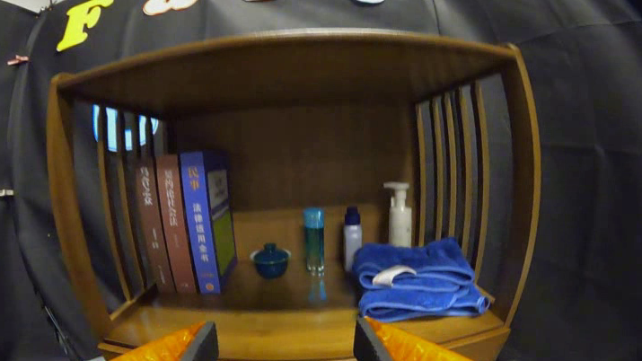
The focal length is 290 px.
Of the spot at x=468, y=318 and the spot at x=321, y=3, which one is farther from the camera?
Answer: spot at x=321, y=3
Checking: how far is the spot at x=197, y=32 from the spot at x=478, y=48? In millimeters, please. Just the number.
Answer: 954
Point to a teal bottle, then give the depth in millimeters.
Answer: x=314, y=240, 506 mm
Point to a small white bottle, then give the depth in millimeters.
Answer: x=353, y=236, 498 mm
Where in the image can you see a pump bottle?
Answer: x=398, y=215
